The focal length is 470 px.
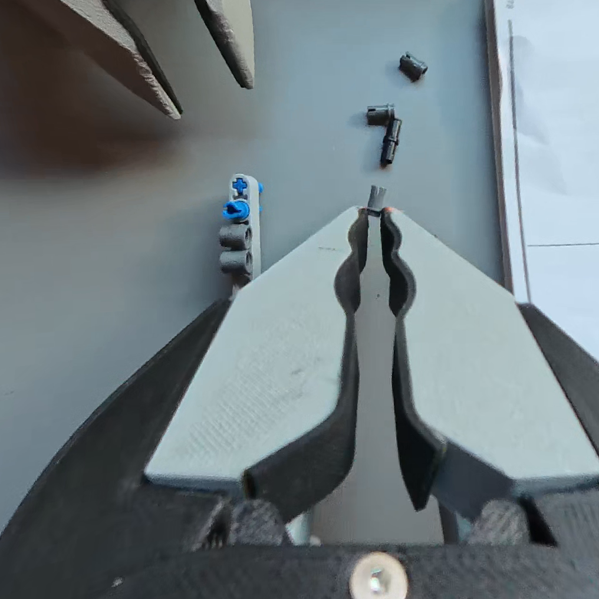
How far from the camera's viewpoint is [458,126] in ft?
0.54

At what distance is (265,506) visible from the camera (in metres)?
0.06

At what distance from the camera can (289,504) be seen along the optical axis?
74 mm

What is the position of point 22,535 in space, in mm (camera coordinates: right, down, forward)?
(-32, 28, 67)

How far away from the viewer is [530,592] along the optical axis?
49 millimetres

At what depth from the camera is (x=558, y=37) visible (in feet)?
0.49

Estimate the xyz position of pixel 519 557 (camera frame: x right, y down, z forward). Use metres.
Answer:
(0.025, 0.028, 0.051)

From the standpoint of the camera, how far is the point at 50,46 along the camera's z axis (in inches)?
7.08

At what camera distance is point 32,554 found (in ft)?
0.21

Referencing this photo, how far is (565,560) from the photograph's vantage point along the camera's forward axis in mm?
51

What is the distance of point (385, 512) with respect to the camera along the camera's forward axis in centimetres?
16.3
